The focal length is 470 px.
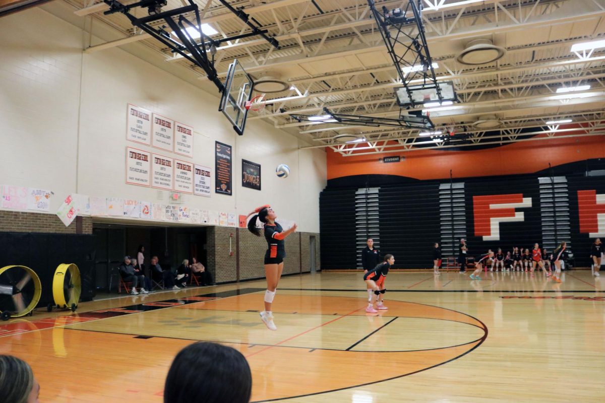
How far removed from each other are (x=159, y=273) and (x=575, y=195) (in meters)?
18.8

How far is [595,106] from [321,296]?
1453 centimetres

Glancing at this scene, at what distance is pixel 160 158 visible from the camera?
45.4ft

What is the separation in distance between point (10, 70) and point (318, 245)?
17.4 metres

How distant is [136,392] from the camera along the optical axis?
13.5 ft

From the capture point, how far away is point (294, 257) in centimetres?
2208

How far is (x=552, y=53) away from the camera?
564 inches

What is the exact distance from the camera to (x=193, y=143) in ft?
50.1

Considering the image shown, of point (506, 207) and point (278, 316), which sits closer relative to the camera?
point (278, 316)

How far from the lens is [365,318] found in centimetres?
818

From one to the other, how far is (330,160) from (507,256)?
1056cm

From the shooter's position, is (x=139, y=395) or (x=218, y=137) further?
(x=218, y=137)

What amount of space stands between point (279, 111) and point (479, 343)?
14.2 m

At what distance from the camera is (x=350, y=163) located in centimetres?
2619

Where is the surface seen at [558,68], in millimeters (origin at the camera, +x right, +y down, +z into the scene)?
(8667, -4500, 15844)

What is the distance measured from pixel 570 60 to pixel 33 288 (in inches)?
571

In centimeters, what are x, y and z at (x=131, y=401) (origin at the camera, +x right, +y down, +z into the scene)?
(-142, 166, 387)

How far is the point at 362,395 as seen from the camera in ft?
12.8

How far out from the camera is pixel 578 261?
70.8 feet

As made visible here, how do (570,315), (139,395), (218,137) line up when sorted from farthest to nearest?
(218,137) → (570,315) → (139,395)

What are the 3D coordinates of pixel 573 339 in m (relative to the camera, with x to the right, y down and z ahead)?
(3.50, 1.78, 6.03)

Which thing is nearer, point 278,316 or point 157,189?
point 278,316

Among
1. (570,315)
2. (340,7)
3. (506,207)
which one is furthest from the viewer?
(506,207)
